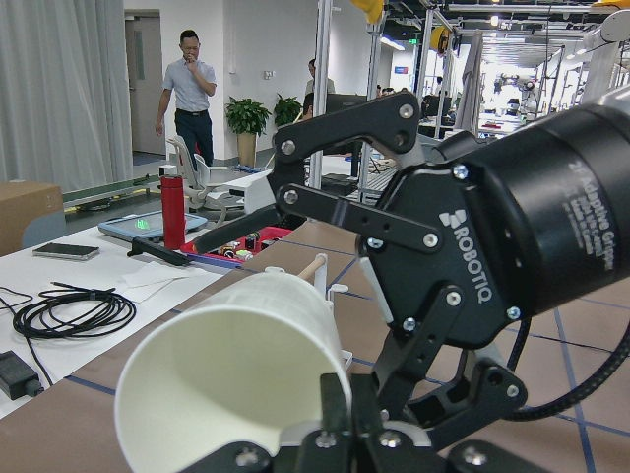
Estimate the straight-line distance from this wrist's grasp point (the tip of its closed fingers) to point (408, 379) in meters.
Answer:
0.038

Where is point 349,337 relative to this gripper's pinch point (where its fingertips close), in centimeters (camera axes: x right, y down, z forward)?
(4.7, 12.3, 67.3)

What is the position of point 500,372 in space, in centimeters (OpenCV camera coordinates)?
(7.8, 5.7, 19.5)

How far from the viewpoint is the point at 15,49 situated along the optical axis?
3343mm

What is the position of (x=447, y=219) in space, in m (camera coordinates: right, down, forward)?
(0.053, -0.008, 0.185)

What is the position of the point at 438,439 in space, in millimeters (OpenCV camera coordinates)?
(52, 86, 196)

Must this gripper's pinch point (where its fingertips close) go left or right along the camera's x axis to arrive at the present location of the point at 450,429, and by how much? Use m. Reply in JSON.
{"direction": "right", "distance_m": 0.045}

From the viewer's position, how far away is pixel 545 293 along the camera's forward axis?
17.1 centimetres

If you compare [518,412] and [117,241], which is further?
[117,241]

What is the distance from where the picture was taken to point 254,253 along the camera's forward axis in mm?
1322

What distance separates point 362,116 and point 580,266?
0.098 metres

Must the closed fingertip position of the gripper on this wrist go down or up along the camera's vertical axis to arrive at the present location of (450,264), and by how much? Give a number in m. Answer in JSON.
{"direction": "up", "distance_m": 0.047}

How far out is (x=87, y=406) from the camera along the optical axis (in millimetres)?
618

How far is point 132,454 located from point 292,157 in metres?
0.127

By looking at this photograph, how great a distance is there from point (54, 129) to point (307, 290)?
166.29 inches

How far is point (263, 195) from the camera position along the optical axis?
0.607 ft

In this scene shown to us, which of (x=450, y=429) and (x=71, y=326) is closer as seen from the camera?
(x=450, y=429)

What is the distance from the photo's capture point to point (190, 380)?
20.6cm

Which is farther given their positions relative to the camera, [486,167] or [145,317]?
[145,317]

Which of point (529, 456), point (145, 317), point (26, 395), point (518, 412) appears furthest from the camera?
point (145, 317)

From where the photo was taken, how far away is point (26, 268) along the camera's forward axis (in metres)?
1.191

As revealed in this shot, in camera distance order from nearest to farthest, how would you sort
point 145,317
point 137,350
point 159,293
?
point 137,350
point 145,317
point 159,293

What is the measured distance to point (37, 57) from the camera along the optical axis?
11.485 ft

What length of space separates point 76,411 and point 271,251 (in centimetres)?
67.4

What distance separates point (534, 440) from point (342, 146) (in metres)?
0.594

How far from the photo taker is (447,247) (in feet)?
0.610

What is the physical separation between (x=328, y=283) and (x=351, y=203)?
2.890 ft
